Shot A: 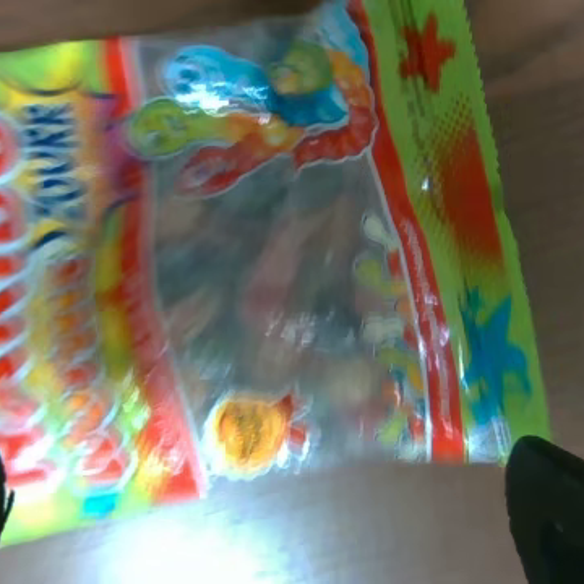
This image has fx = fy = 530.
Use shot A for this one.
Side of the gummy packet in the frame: left.
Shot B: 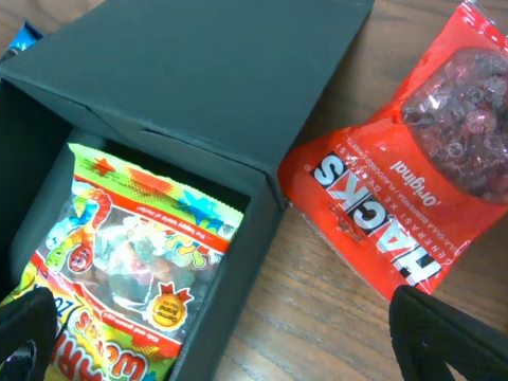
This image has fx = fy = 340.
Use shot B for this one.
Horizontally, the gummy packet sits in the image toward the right.
